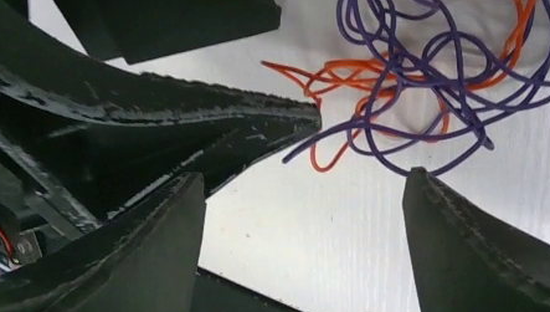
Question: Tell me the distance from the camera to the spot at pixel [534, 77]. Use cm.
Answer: approx. 17.5cm

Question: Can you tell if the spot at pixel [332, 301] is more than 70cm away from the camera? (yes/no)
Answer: no

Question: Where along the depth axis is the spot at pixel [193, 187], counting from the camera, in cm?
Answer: approx. 13.1cm

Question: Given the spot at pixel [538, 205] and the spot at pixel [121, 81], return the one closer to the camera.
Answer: the spot at pixel [121, 81]

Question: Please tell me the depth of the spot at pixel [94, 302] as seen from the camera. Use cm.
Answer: approx. 7.5cm

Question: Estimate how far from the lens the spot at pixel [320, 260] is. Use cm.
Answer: approx. 28.4cm

